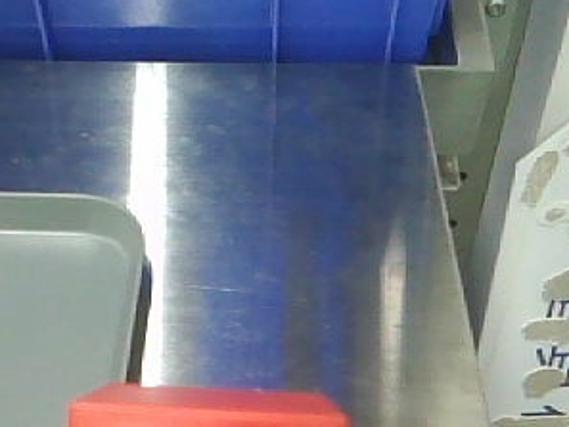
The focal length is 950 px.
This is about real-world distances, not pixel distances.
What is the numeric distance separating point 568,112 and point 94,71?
18.07 inches

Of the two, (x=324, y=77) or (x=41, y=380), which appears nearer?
(x=41, y=380)

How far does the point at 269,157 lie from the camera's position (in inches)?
19.35

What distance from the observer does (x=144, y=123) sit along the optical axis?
0.51 meters

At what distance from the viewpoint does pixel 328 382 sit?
37.6 cm

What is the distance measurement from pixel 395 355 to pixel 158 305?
0.10m

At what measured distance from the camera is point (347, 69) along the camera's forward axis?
22.08 inches

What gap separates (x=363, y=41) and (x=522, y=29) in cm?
18.5

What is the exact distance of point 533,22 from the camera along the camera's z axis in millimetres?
825

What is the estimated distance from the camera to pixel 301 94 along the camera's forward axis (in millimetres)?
539

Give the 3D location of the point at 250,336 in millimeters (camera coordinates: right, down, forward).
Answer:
(-14, 51, 394)

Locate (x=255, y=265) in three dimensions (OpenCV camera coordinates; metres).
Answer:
(-0.013, 0.023, 0.428)

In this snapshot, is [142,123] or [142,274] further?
[142,123]

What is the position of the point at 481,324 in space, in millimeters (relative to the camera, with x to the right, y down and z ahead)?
(195, 111, 964)

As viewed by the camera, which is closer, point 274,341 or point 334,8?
point 274,341

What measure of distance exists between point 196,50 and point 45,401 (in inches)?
11.02

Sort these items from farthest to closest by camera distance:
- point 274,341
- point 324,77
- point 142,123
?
point 324,77, point 142,123, point 274,341

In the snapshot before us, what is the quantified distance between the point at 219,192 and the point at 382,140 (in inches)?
3.76

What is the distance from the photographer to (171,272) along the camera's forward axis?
42.1 cm

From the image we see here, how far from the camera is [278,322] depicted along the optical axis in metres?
0.40

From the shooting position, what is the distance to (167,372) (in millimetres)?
375

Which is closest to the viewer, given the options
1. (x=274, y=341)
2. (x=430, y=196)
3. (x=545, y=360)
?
(x=274, y=341)

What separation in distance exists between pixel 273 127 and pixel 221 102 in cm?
3.8
